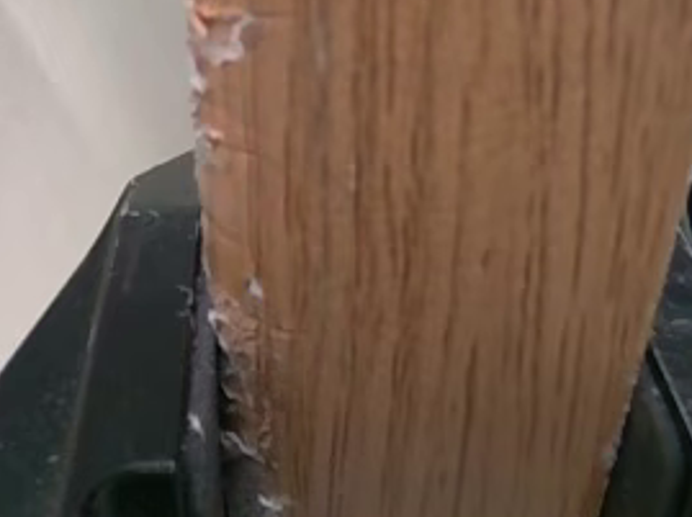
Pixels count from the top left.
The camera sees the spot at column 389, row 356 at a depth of 64 millimeters.
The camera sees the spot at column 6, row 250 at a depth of 185 millimeters.
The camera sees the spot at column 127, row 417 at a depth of 62 millimeters.
